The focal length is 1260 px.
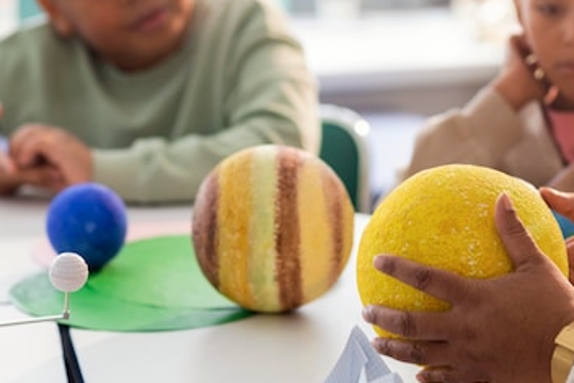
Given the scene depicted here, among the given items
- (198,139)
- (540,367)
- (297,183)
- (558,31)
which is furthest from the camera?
(198,139)

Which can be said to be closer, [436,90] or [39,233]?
[39,233]

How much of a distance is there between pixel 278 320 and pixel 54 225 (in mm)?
302

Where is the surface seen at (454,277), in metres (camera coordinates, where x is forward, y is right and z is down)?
(0.92, 0.12, 0.06)

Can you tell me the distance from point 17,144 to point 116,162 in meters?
0.14

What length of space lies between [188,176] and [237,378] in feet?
2.28

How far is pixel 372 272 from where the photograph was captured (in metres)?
0.98

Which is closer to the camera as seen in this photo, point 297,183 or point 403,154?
point 297,183

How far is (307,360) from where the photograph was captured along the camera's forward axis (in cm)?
108

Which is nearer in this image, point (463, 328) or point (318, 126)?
point (463, 328)

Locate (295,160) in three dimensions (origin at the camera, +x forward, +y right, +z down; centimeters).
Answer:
(118, 1, -3)

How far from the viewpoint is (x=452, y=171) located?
979 millimetres

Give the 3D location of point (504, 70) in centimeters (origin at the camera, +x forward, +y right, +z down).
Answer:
(154, 27, -15)

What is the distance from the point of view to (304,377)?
1043mm

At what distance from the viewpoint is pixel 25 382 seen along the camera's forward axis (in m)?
1.03

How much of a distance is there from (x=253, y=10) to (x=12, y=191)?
485 millimetres

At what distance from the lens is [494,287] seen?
0.91 meters

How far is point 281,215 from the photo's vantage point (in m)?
1.15

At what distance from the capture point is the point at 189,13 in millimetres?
1965

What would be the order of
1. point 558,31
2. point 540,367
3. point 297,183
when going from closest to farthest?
point 540,367
point 297,183
point 558,31

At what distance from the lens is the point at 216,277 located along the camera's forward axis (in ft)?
3.89

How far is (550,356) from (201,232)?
401mm

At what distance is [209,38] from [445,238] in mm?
1089
